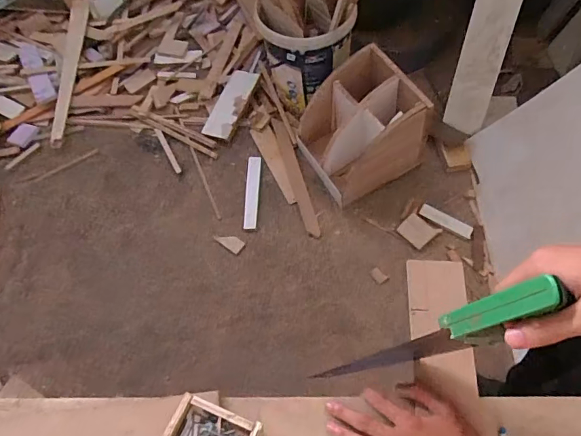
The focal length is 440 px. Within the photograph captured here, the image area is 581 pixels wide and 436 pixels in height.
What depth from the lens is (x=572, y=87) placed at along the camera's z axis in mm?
1243

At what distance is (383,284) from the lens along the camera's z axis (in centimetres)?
133.3

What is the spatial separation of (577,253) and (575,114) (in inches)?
48.52

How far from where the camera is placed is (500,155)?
1.390 metres

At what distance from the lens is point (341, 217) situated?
143.1cm

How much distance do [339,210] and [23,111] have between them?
1.201 meters

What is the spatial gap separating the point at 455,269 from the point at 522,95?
4.355 ft

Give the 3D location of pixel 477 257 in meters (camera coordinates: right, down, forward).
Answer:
(0.577, 0.120, 1.319)

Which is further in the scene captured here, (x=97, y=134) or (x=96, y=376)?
(x=97, y=134)

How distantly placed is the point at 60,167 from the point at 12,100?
360 millimetres

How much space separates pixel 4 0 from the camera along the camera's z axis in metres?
1.884

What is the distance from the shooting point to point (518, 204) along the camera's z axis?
1.364 meters

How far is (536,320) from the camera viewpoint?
0.996 feet

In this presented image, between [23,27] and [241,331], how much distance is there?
58.57 inches

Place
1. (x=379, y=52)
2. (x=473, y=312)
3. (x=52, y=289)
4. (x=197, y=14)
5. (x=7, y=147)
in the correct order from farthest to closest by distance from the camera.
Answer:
(x=197, y=14), (x=7, y=147), (x=52, y=289), (x=379, y=52), (x=473, y=312)

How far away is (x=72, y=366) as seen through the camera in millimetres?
1319

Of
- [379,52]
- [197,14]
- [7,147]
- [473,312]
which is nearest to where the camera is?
[473,312]

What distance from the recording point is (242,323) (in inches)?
51.96

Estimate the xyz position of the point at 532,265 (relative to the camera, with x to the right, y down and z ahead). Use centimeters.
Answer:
(17.6, 3.4, 30.9)

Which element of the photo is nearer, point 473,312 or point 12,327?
point 473,312

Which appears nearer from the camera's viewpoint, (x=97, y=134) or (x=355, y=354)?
(x=355, y=354)

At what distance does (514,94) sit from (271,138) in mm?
924

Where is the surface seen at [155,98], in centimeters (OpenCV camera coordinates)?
(-48.8, -43.2, 163.0)
